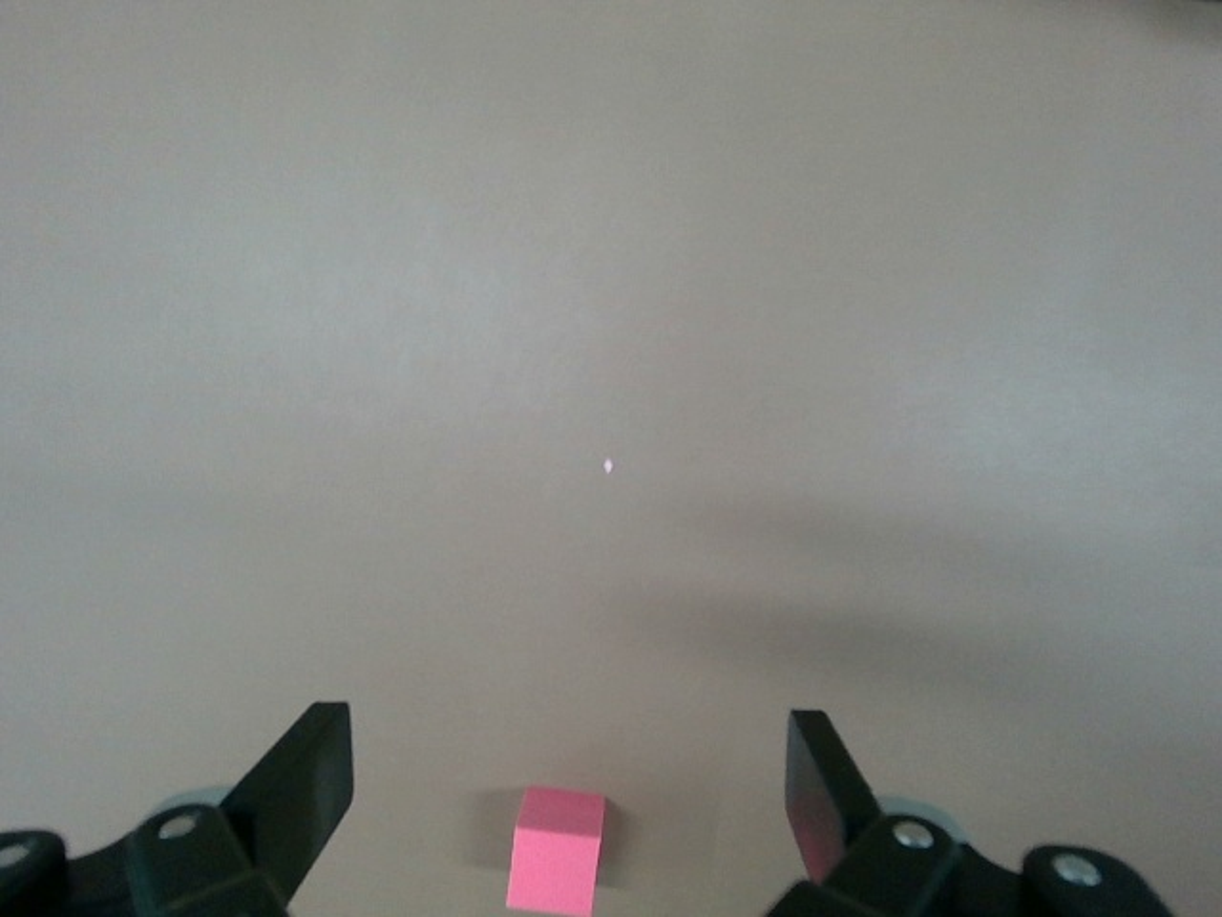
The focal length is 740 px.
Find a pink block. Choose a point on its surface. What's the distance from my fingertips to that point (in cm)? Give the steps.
Where the fingertips would meet: at (570, 746), depth ≈ 16.4 cm
Pink block: at (558, 835), depth ≈ 51.0 cm
Forward = object depth - fingertip depth = 51.0 - 16.4 = 34.6 cm
Right of the fingertips ≈ -3.0 cm
Down from the fingertips ≈ 19.3 cm
Total distance = √(forward² + right² + down²) = √(34.6² + (-3.0)² + 19.3²) = 39.7 cm
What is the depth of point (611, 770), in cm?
56.3
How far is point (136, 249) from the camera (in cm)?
53.5
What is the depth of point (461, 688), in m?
0.559
